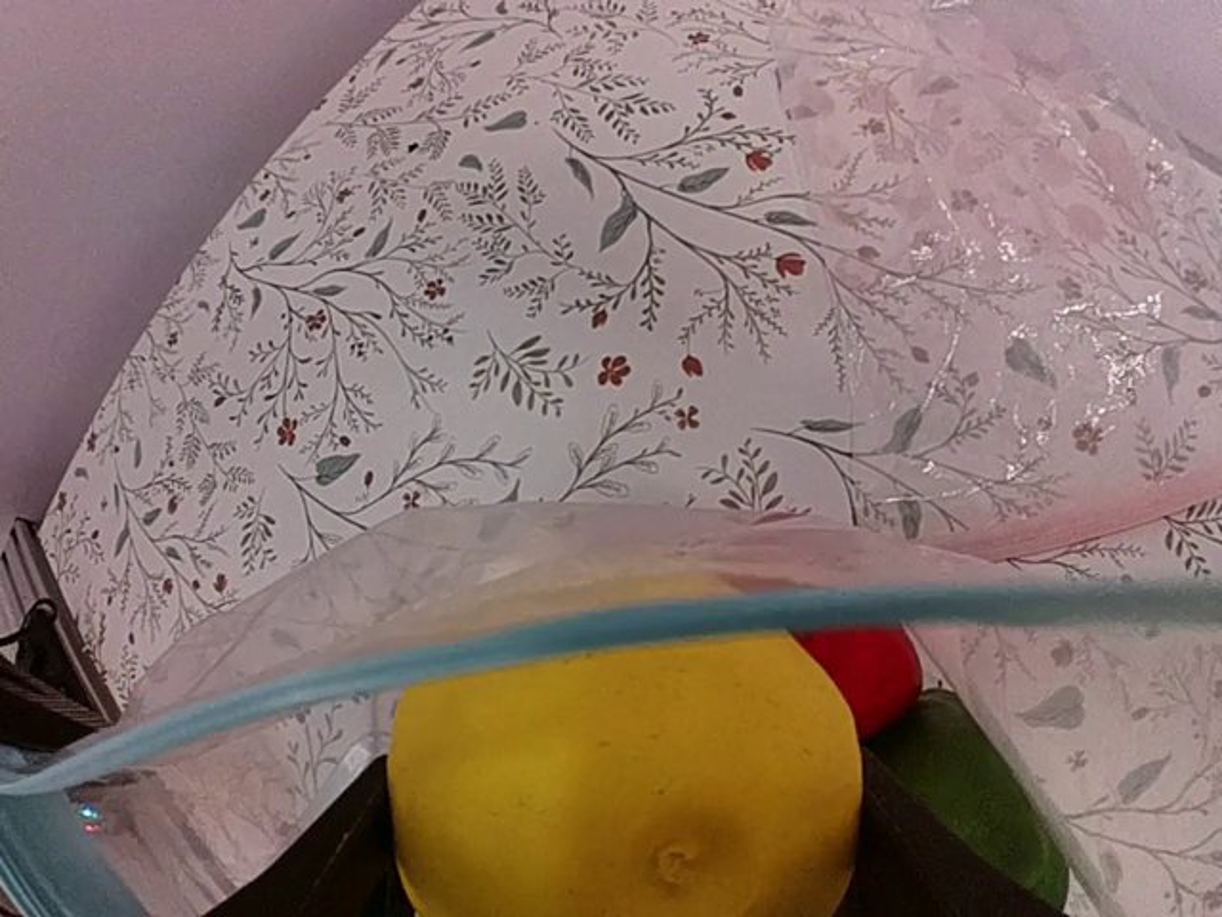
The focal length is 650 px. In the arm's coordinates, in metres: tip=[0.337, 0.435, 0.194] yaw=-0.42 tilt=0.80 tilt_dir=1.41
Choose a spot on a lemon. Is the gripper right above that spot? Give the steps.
Lemon: at (655, 782)
Where the gripper would land: (622, 787)
Error right in the image ≈ 0.011 m
Error up in the image ≈ 0.006 m
Image right, in the arm's axes = (cos(yaw), sin(yaw)) = (cos(-0.42), sin(-0.42)) = (0.913, -0.408)
Image up, in the arm's axes = (-sin(yaw), cos(yaw)) = (0.408, 0.913)
Move = error right × image right + error up × image up = 0.011 × (0.913, -0.408) + 0.006 × (0.408, 0.913) = (0.012, 0.001) m
New position = tip + move = (0.337, 0.435) + (0.012, 0.001) = (0.349, 0.436) m
Distance to move = √(0.012² + 0.001²) = 0.012 m
Lined up (within 0.02 m)? 0.012 < 0.02, so yes
